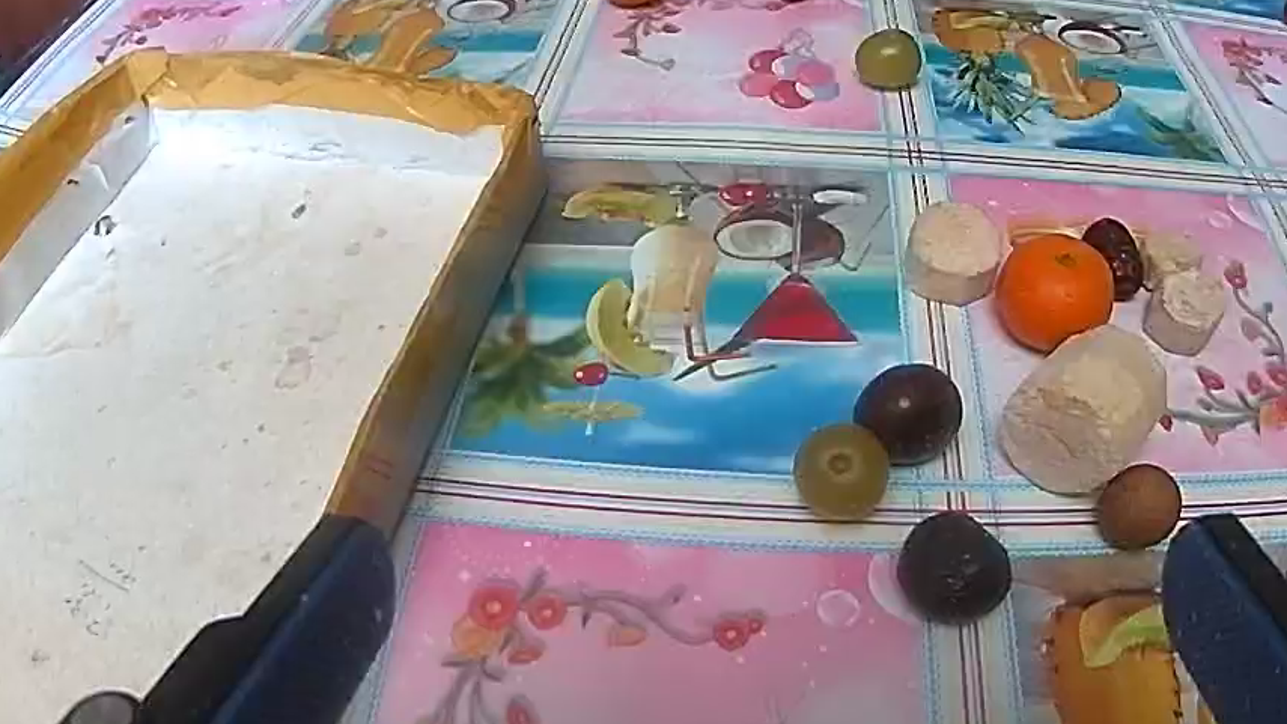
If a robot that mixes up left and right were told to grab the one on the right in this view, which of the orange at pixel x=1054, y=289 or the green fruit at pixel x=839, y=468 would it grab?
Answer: The green fruit
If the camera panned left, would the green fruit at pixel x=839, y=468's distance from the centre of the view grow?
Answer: Yes
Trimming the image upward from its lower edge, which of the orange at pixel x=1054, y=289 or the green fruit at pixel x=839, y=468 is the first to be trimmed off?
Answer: The green fruit
